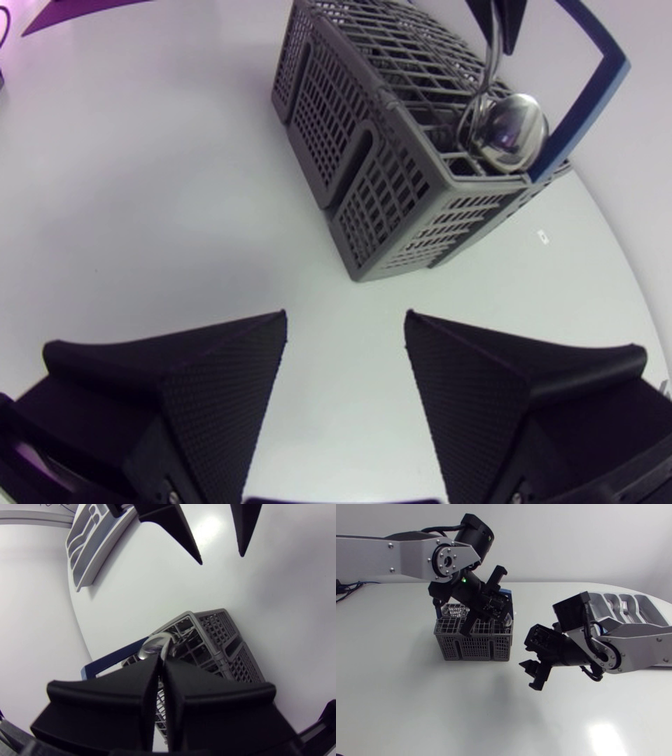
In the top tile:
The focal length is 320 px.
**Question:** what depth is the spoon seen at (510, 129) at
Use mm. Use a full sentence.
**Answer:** The spoon seen at (510, 129) sits 121 mm from the camera.

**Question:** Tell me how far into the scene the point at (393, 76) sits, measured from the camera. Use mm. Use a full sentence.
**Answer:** The point at (393, 76) appears at a camera distance of 152 mm.

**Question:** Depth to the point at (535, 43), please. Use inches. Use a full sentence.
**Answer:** From the viewpoint of this photo, the point at (535, 43) is 17.2 in away.

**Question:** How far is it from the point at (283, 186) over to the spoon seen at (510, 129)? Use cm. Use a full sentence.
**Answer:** Measured point to point, the point at (283, 186) and the spoon seen at (510, 129) are 17.2 cm apart.

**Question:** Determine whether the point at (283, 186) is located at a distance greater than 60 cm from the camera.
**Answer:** no

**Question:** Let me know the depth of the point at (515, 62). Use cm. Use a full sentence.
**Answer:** The distance from the camera to the point at (515, 62) is 49.5 cm.

